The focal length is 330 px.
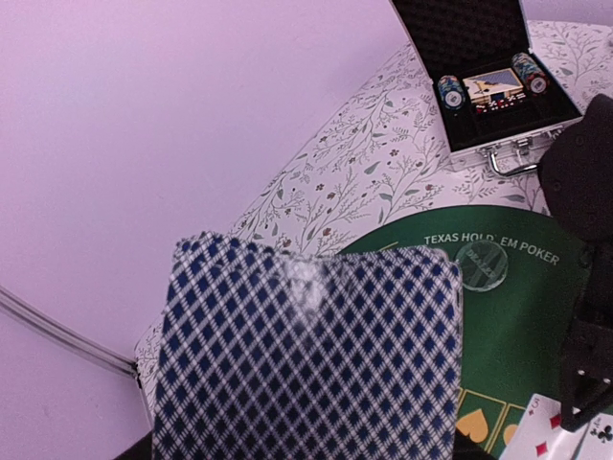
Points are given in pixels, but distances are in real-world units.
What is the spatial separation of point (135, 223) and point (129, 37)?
332mm

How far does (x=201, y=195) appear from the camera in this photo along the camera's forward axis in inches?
23.71

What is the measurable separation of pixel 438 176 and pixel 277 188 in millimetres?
326

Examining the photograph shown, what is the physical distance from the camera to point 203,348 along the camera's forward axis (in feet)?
0.198

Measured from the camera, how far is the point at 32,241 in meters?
0.439

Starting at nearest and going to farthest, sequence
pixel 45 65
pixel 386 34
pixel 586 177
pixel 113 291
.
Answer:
pixel 586 177
pixel 45 65
pixel 113 291
pixel 386 34

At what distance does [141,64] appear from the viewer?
18.12 inches

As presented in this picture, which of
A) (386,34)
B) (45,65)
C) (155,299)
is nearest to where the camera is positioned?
(45,65)

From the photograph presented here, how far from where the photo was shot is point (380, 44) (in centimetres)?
70.8

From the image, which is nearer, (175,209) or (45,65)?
(45,65)

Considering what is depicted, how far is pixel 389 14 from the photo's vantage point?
69.1 centimetres

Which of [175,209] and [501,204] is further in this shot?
[175,209]

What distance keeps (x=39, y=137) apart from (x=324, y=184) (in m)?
0.503

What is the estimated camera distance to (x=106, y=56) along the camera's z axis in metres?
0.422

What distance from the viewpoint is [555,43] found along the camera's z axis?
16.97 inches

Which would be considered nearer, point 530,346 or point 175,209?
point 530,346

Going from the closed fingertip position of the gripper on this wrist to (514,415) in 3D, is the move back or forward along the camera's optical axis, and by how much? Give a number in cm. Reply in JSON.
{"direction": "forward", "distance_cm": 11.7}

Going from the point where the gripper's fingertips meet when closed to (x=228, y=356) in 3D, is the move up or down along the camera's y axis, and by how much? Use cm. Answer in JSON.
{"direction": "up", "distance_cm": 2.6}

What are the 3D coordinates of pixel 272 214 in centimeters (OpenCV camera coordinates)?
(-5.8, -2.2, 60.1)

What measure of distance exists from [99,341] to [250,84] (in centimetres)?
60.8

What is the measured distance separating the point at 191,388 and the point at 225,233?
2.024ft

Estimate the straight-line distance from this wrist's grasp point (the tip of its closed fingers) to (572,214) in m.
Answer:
0.148

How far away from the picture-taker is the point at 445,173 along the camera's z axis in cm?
42.4

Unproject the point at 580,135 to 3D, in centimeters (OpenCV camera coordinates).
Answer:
(13.6, -4.5, 11.6)

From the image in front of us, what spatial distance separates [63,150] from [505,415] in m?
0.683

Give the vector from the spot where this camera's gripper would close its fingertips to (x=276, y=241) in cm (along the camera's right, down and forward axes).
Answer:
(-4.7, -2.5, 45.2)

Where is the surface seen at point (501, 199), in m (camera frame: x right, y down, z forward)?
(0.241, -0.032, 0.348)
